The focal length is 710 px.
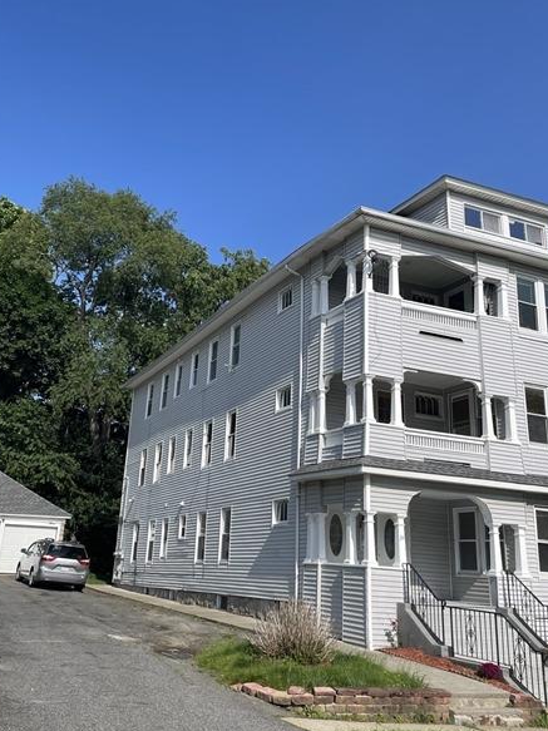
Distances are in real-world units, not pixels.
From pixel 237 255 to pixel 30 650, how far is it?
117 feet

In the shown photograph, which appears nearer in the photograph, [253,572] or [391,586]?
[391,586]

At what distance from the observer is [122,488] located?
35.9 metres

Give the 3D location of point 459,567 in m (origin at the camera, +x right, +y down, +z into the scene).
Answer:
(4.53, 4.93, 17.87)

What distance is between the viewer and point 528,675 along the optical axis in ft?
40.8

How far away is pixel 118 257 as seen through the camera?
41.7 metres

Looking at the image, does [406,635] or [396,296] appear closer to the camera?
[406,635]

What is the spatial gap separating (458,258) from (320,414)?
5.52 m

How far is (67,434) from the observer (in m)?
39.1

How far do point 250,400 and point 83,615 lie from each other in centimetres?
803

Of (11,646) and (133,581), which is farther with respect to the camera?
(133,581)

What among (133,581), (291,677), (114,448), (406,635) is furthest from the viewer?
(114,448)

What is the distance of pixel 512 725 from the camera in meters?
10.0

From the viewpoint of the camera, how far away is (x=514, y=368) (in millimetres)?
18713

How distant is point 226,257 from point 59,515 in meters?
20.5

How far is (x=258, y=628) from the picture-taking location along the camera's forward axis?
1198 cm

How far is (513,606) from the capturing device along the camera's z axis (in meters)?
16.2

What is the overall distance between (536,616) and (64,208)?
113 ft

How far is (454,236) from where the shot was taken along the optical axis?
18346 mm

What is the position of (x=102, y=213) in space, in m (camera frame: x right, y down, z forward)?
(-10.10, -8.92, 40.97)

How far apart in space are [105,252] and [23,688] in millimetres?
34785

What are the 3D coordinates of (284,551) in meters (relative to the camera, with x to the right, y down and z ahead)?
(0.25, 4.81, 18.74)

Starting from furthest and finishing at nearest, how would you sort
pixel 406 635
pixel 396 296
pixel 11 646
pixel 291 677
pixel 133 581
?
1. pixel 133 581
2. pixel 396 296
3. pixel 406 635
4. pixel 11 646
5. pixel 291 677
